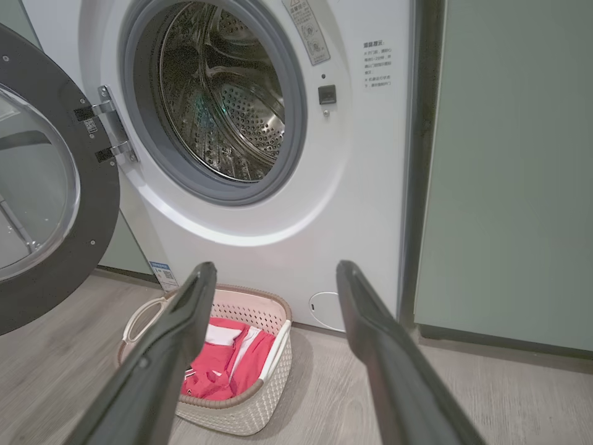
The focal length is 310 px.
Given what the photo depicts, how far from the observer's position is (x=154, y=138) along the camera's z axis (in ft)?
1.912

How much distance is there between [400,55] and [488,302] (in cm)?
40.1

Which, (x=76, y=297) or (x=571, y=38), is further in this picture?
(x=76, y=297)

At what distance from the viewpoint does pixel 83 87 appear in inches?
21.76

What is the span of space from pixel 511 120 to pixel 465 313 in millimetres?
321

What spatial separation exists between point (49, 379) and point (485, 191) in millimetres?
992

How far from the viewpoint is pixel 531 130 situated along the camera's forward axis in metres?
0.367

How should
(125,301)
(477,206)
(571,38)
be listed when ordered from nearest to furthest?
(571,38) → (477,206) → (125,301)

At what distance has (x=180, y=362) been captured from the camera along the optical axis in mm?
72

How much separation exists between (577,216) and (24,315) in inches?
32.69

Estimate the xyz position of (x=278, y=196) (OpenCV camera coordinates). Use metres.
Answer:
(-0.032, -0.046, 0.544)

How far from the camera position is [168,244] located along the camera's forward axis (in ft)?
2.300

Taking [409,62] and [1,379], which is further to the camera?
[1,379]

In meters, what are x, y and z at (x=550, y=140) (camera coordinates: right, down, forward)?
(0.292, -0.094, 0.365)

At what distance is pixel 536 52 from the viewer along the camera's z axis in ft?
1.087

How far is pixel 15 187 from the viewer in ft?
1.457

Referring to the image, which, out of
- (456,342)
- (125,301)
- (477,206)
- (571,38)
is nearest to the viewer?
(571,38)

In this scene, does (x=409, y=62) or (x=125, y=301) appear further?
(x=125, y=301)

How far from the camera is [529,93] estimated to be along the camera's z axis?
13.81 inches

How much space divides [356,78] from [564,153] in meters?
0.256

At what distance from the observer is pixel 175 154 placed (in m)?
0.618

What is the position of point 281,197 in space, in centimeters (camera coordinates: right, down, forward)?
(-2.5, -4.3, 54.2)

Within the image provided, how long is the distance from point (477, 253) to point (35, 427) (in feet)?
3.017
